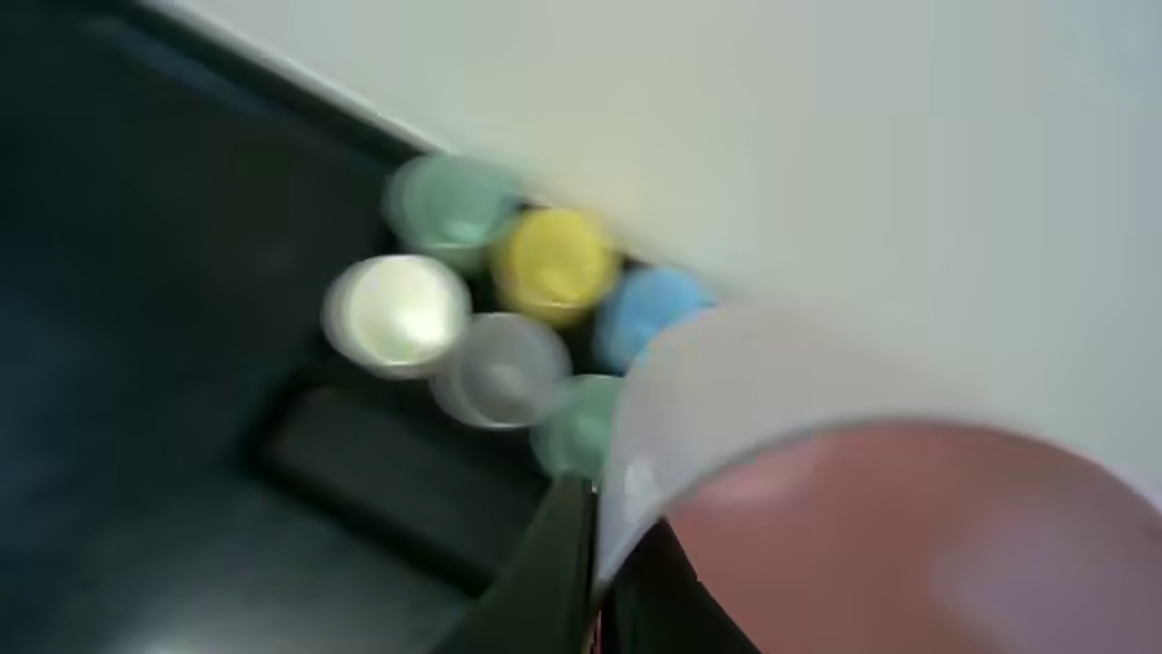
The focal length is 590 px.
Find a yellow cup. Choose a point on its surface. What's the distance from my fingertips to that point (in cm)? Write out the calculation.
Where the fingertips would meet: at (569, 546), depth ≈ 9.6 cm
Yellow cup: at (558, 260), depth ≈ 41.1 cm
Forward = object depth - fingertip depth = 41.1 - 9.6 = 31.5 cm
Right of the fingertips ≈ -0.7 cm
Down from the fingertips ≈ -8.3 cm
Straight-line distance = √(forward² + right² + down²) = √(31.5² + (-0.7)² + (-8.3)²) = 32.6 cm
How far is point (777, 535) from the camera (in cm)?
13.4
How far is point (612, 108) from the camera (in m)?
0.343
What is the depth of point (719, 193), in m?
0.352
